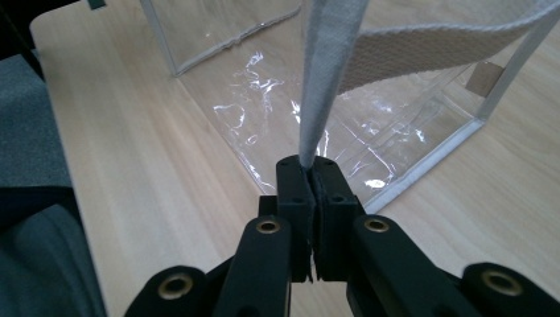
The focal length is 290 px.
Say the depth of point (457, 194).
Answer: Estimated at 22.7 cm.
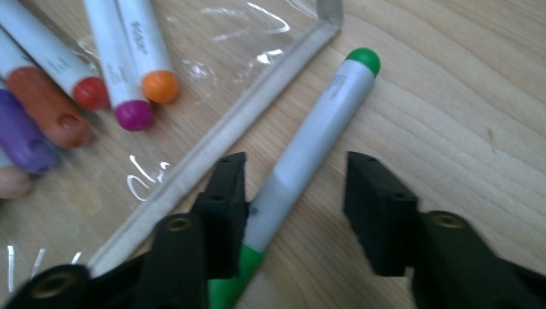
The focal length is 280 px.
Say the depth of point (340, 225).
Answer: Estimated at 11.2 cm.
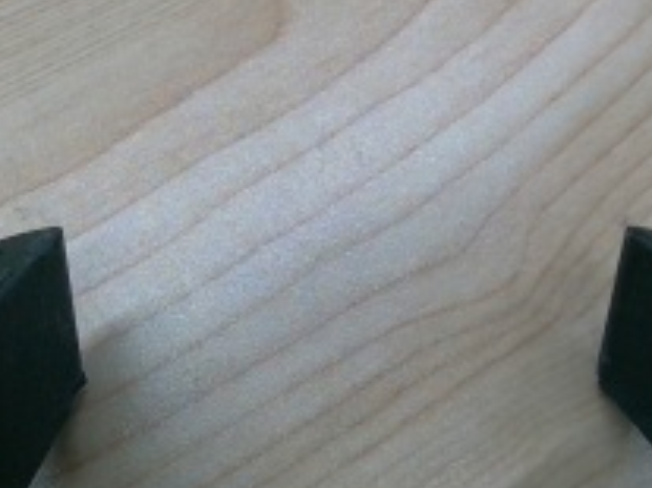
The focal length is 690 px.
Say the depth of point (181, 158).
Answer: Estimated at 11.8 cm.
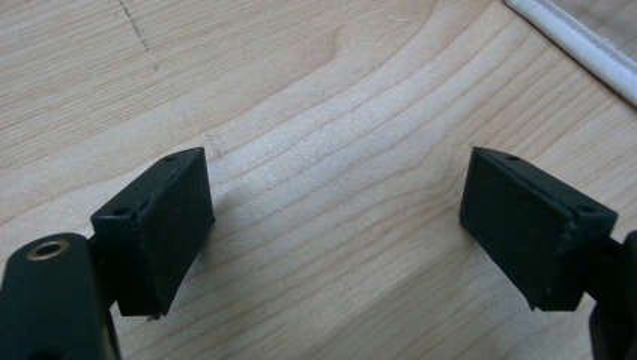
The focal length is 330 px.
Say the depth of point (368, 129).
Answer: Estimated at 11.5 cm.
